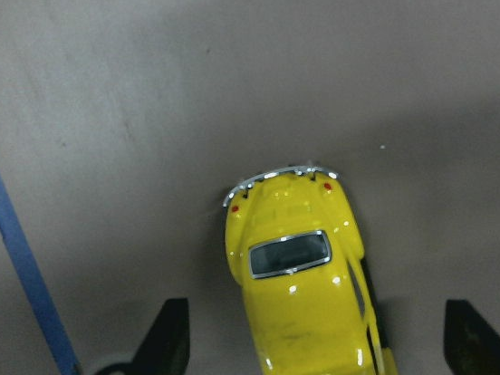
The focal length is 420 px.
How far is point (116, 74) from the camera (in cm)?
16.1
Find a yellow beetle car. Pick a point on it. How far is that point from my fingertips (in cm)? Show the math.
Where the fingertips would meet: pixel (312, 309), depth ≈ 16.0 cm
Yellow beetle car: pixel (294, 250), depth ≈ 13.2 cm
Ahead = object depth - fingertip depth = 13.2 - 16.0 = -2.8 cm
Right of the fingertips ≈ -0.8 cm
Down from the fingertips ≈ -2.9 cm
Total distance = sqrt(ahead^2 + right^2 + down^2) = sqrt((-2.8)^2 + (-0.8)^2 + (-2.9)^2) = 4.1 cm
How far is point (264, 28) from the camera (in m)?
0.154
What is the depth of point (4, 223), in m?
0.174
